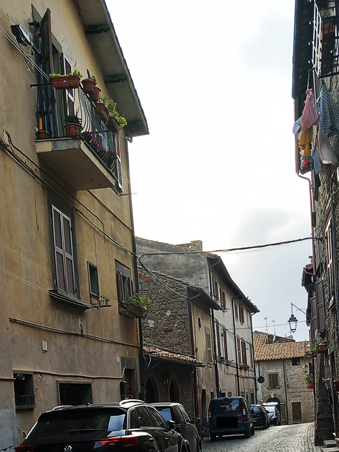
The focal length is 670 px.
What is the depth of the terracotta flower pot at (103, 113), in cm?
1257.0
